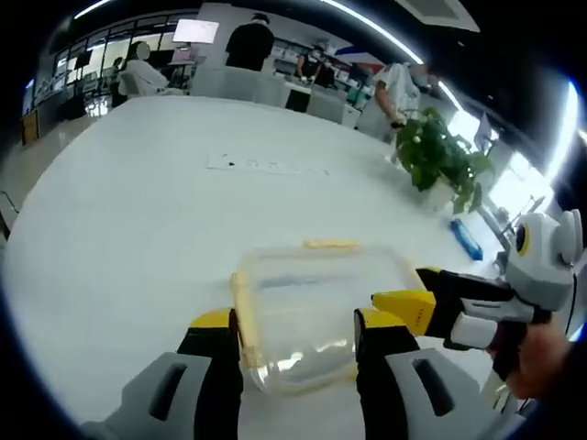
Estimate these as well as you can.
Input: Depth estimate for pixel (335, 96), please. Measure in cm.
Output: It's about 171.8 centimetres away.
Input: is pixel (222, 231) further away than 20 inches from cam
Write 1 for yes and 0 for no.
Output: 0
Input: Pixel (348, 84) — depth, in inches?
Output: 137.2 inches.
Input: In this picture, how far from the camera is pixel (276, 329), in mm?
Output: I'd say 163 millimetres.
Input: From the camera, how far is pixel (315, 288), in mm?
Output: Pixel (315, 288) sits about 211 millimetres away.
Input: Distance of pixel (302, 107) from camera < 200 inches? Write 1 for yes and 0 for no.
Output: 1
